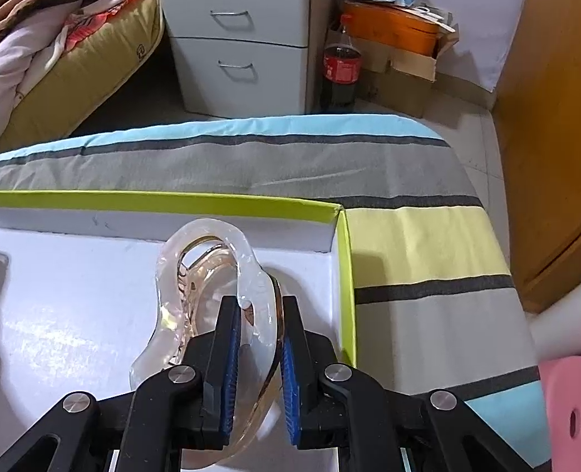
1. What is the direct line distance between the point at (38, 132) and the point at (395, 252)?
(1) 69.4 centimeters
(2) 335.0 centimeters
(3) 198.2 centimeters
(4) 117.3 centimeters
1
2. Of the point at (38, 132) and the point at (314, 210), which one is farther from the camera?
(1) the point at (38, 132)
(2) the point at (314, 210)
1
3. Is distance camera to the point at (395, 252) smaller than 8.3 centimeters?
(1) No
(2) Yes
1
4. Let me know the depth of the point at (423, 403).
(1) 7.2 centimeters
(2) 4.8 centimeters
1
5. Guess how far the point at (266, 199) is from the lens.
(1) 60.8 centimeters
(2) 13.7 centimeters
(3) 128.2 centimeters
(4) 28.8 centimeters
2
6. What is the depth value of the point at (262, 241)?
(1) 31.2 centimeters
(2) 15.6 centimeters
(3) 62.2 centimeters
2
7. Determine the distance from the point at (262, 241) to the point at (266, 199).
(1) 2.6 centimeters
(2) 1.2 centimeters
1
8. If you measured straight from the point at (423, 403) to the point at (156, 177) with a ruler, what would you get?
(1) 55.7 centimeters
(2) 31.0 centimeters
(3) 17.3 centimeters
3
